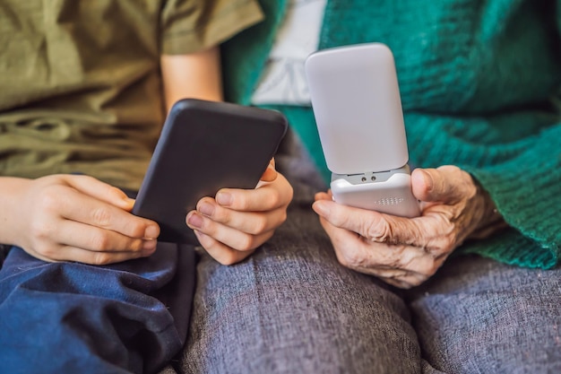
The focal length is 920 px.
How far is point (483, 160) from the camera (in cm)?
76.1
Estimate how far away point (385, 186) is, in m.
0.625
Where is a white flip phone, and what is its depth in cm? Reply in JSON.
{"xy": [362, 127], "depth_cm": 60.5}
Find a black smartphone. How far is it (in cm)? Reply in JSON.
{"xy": [204, 160], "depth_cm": 59.2}
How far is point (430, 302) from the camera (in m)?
0.685
